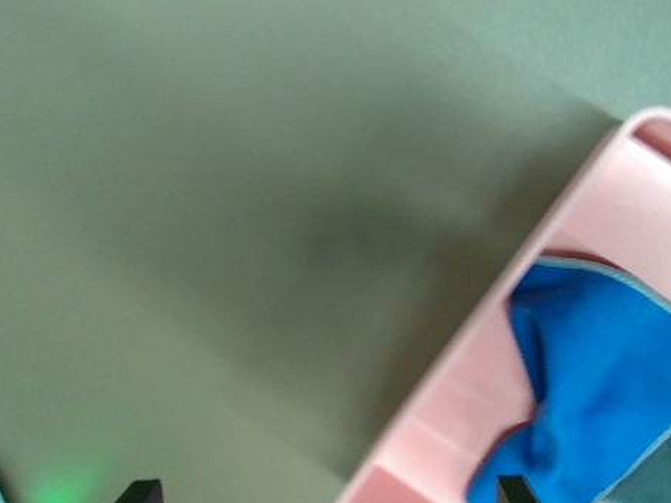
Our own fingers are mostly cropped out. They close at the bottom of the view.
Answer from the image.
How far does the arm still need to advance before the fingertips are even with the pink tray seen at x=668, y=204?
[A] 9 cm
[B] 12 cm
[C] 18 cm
[C]
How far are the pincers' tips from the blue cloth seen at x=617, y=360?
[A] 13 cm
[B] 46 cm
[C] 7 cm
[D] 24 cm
[D]
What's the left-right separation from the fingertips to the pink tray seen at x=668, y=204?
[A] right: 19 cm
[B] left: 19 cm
[A]
